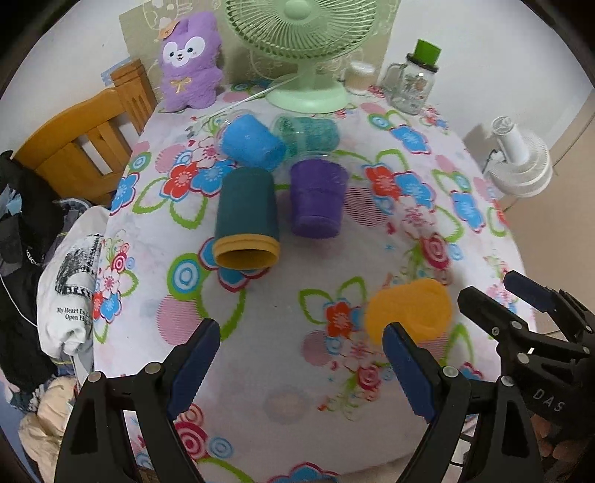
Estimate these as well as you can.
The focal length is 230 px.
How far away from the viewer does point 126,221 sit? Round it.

Roughly 26 cm.

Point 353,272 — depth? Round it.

Roughly 26 cm.

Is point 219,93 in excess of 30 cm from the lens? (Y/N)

Y.

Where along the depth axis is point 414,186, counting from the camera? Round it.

Roughly 31 cm.

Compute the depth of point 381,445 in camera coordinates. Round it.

Roughly 18 cm.

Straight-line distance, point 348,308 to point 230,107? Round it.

Roughly 42 cm.

